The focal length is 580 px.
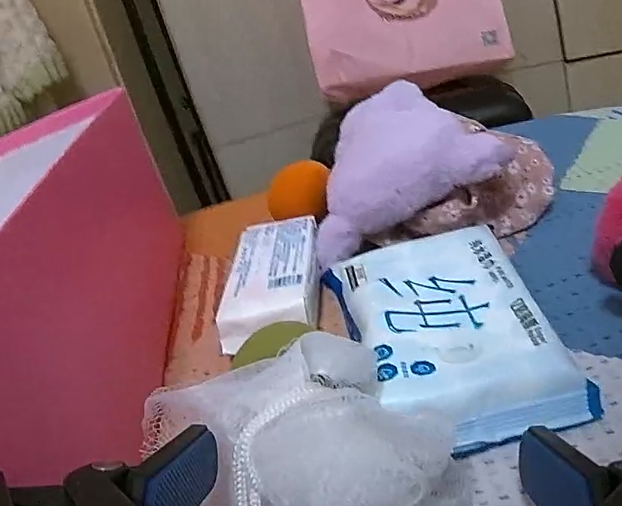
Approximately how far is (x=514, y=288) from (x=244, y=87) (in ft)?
2.93

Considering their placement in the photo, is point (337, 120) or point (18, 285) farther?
point (337, 120)

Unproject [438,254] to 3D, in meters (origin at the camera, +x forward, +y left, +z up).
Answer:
(0.246, -0.055, 0.000)

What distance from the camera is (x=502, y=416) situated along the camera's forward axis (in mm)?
167

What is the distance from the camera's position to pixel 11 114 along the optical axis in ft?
3.08

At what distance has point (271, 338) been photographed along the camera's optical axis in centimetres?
20.0

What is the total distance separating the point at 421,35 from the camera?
83.9 cm

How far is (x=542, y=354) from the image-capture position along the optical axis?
0.17m

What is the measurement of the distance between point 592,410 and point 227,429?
0.12m

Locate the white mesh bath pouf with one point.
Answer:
(333, 465)

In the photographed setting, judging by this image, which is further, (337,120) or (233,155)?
(233,155)

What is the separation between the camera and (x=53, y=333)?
0.544ft

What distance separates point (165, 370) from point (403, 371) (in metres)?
0.13

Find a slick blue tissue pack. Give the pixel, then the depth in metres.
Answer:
(457, 333), 0.194 metres

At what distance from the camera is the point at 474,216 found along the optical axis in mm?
268

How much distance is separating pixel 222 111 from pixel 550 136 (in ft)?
2.54

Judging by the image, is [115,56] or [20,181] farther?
[115,56]

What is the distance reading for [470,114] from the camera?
0.83m

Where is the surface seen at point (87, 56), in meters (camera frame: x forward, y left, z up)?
(1.082, 0.464, 0.408)
